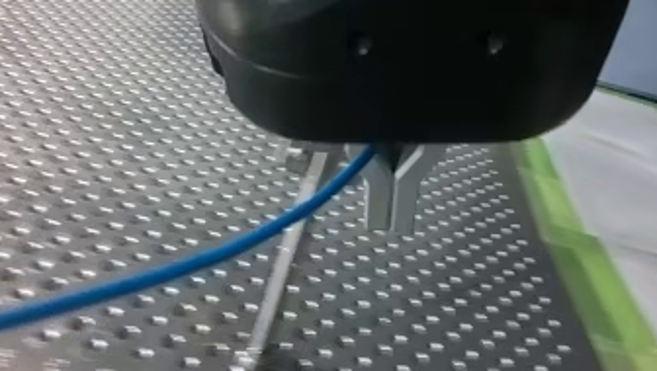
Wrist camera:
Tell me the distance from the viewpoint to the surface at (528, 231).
437 mm.
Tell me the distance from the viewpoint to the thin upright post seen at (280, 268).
244 mm.
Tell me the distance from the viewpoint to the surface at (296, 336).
294 mm.
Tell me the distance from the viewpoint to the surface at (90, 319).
267 mm.
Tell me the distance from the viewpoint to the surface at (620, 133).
713 mm.
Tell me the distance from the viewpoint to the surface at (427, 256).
375 mm.
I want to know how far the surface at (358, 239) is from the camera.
375 mm.
